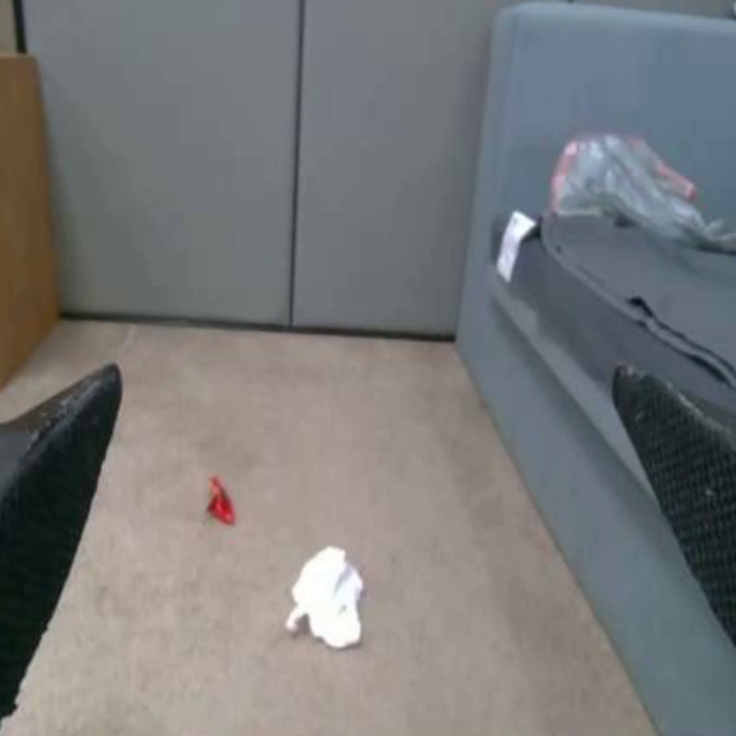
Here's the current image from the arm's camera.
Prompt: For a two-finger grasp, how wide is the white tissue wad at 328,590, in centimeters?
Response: 8.3 centimeters

